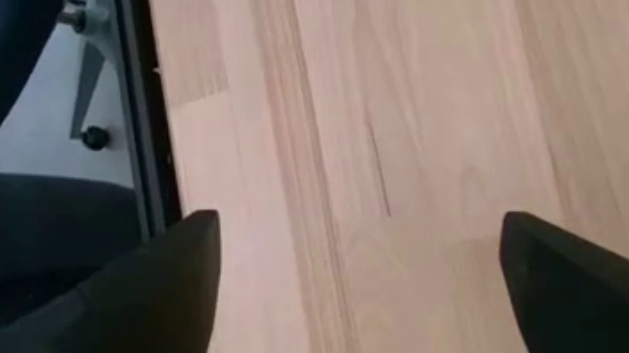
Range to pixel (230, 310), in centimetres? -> 29.3 centimetres
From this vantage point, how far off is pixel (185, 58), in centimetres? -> 30.2 centimetres
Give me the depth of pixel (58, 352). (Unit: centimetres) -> 5.8 centimetres
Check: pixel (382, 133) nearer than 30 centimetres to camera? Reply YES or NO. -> YES
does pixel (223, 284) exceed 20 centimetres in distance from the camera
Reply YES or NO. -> YES
